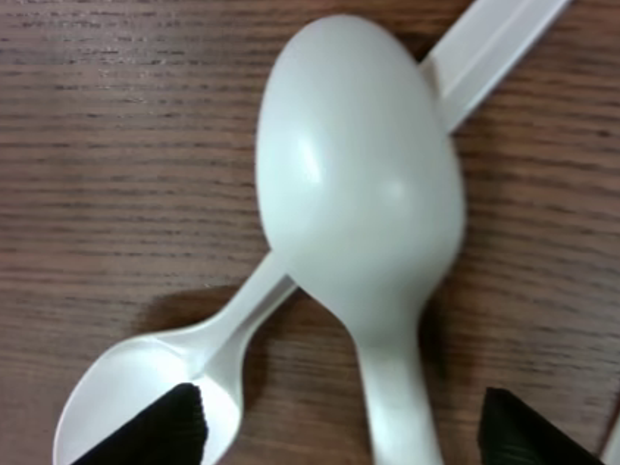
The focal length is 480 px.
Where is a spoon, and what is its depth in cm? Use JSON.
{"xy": [360, 178], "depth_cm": 7.3}
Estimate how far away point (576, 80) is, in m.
0.079
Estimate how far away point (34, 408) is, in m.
0.130
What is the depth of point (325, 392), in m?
0.112
